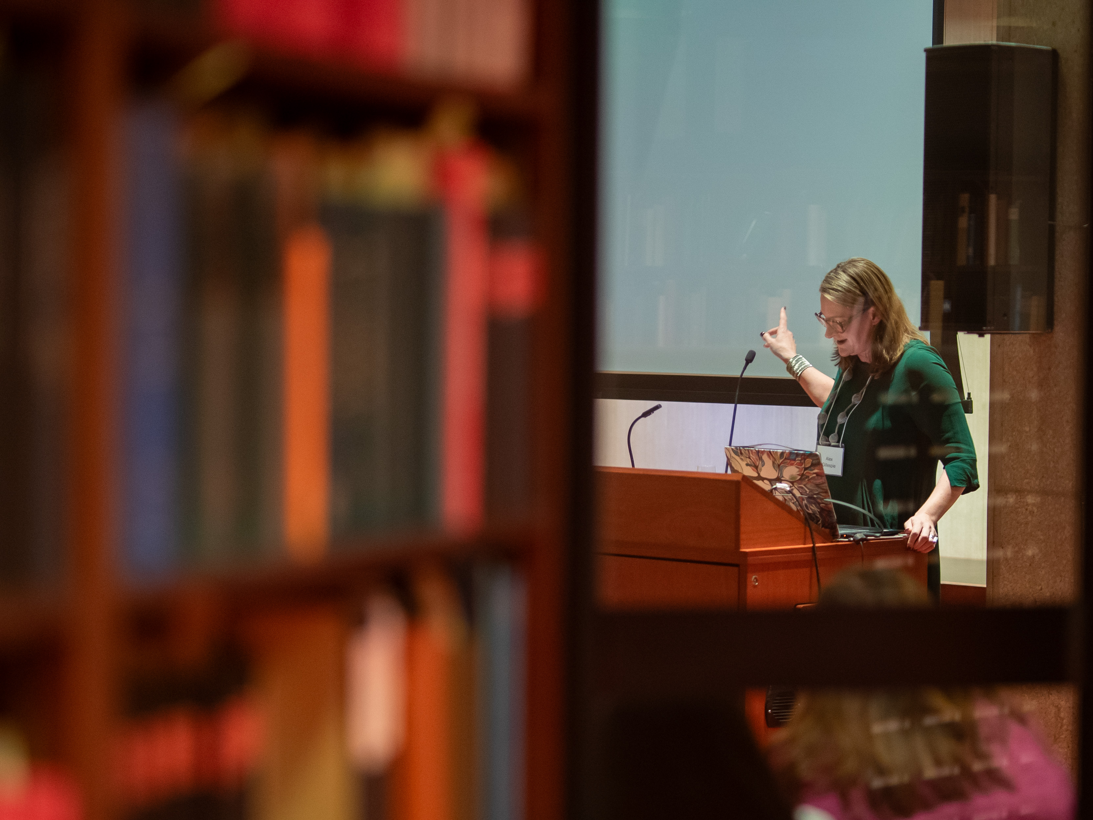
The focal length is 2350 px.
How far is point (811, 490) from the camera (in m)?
4.594
